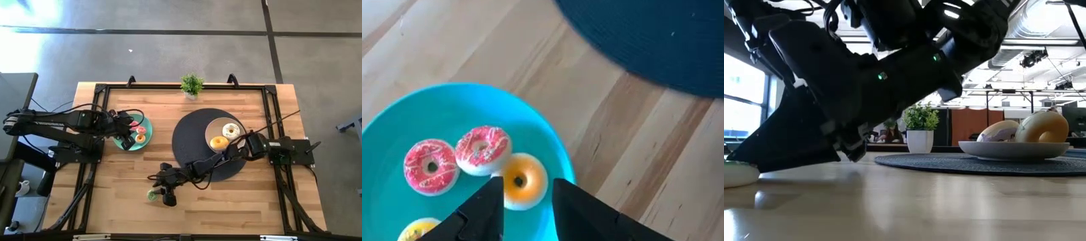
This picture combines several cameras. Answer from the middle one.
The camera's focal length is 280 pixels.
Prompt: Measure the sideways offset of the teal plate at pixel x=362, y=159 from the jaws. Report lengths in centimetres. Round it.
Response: Left by 15 cm.

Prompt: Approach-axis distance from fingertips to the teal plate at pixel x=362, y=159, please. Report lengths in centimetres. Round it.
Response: Roughly 14 cm.

